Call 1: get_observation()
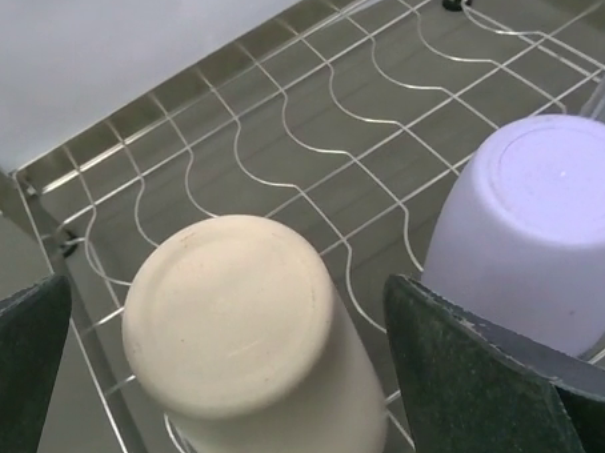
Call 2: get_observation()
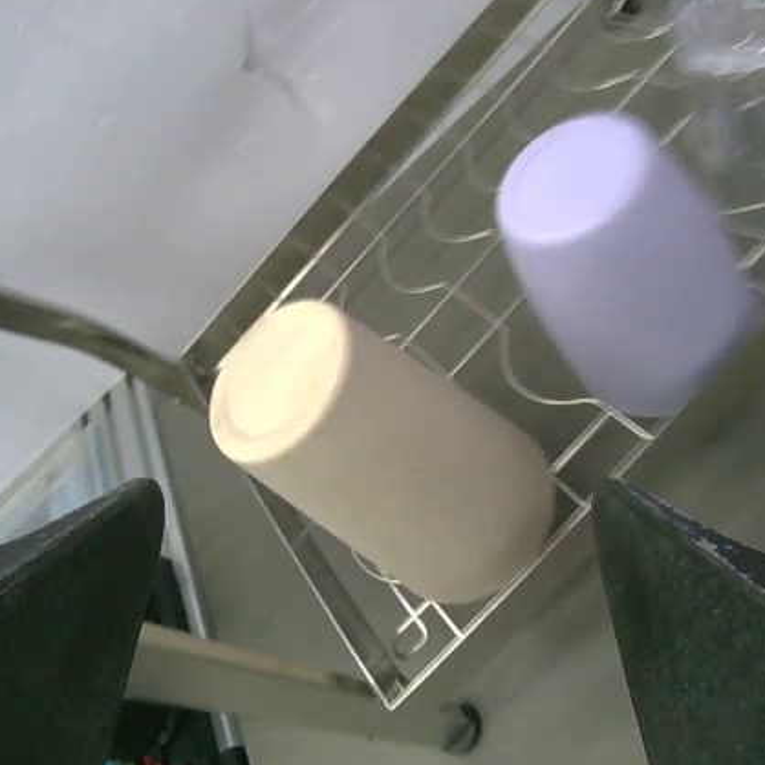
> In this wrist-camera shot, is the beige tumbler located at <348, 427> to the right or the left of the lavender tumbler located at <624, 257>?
left
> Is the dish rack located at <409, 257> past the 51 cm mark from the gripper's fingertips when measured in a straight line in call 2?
no
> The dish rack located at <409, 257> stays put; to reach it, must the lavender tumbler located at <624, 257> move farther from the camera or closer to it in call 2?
farther
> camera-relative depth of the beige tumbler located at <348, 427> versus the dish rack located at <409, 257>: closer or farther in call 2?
closer
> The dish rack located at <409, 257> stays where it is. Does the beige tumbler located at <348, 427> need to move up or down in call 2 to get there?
up
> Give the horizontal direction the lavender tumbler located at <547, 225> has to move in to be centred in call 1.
left
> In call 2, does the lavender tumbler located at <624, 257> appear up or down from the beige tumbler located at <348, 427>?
up
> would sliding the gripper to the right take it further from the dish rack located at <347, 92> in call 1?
no
